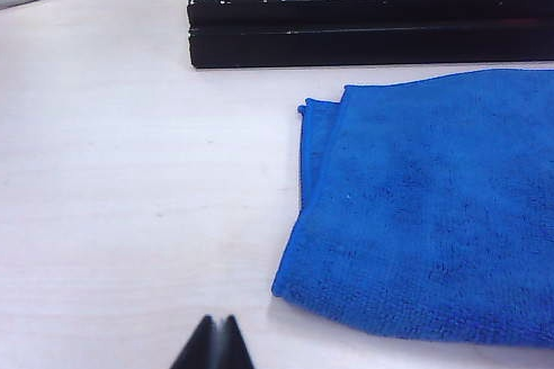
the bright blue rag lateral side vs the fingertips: right
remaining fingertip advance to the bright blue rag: 11.1 cm
